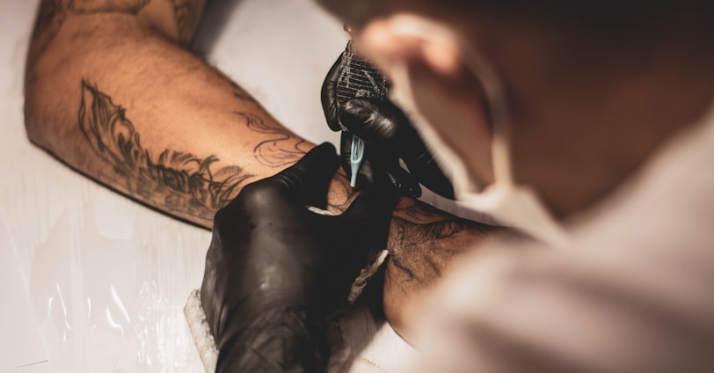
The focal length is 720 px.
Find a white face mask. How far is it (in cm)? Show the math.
Location: (454, 164)
Endpoints: (401, 17), (557, 247)
Span in pixels = √((557 − 401)² + (247 − 17)²) = 278 px
True span ≈ 15.0 cm
Distance = focal length × true span ÷ span in pixels = 720 × 15.0 ÷ 278 = 38.8 cm
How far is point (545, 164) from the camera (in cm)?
37.8
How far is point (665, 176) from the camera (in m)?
0.36
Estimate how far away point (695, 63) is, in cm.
35.1
